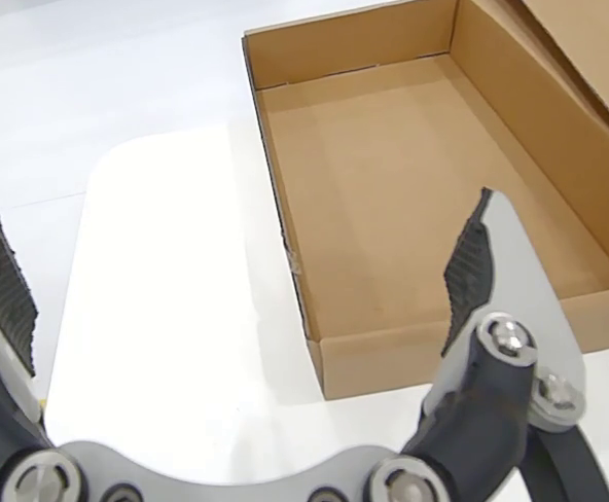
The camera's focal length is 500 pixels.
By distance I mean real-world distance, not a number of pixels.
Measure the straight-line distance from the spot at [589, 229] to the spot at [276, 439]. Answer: Approximately 25.7 centimetres.
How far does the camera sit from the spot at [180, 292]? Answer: Approximately 36.0 centimetres.
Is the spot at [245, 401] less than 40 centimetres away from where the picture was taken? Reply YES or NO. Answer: YES.
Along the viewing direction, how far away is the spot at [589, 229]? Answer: Approximately 37.4 centimetres.
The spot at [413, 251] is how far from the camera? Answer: Approximately 36.8 centimetres.
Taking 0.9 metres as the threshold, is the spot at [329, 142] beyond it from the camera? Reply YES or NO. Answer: NO.
